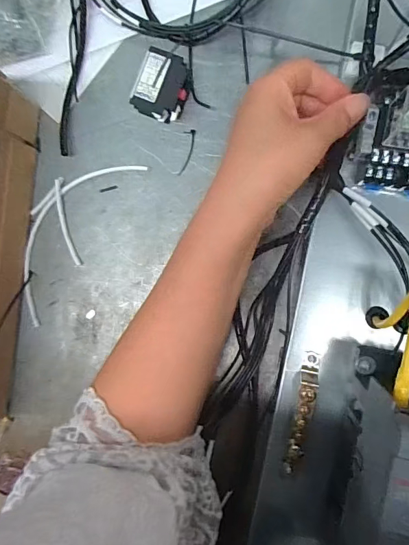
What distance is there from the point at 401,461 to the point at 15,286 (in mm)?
316

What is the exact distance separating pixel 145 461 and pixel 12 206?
229 millimetres

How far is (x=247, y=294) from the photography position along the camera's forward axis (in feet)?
1.110

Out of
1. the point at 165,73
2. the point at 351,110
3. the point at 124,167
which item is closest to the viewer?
the point at 351,110

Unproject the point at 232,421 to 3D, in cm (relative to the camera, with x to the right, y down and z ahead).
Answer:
(2.3, 12.6, 34.0)

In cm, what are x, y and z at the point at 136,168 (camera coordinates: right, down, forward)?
(-5.9, -9.0, 34.7)

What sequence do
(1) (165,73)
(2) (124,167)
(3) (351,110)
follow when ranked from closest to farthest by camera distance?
(3) (351,110), (1) (165,73), (2) (124,167)

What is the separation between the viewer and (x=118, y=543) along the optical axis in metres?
0.202

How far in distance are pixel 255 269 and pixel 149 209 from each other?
4.16 inches

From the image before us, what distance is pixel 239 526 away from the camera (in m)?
0.333

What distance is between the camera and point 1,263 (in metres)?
0.332

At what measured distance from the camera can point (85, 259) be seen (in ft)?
1.171

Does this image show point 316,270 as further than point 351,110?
Yes

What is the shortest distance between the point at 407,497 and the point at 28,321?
316mm

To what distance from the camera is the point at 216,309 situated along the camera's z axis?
27.1cm

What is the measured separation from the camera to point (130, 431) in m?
0.267

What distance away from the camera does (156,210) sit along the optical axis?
348 millimetres

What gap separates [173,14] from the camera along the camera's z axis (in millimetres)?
337

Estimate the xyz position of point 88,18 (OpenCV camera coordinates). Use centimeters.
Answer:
(-10.0, -21.7, 34.4)

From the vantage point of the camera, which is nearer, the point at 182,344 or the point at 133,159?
the point at 182,344

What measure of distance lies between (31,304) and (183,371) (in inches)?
6.93

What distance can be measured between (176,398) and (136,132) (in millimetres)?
223

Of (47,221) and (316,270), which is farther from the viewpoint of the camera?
(47,221)
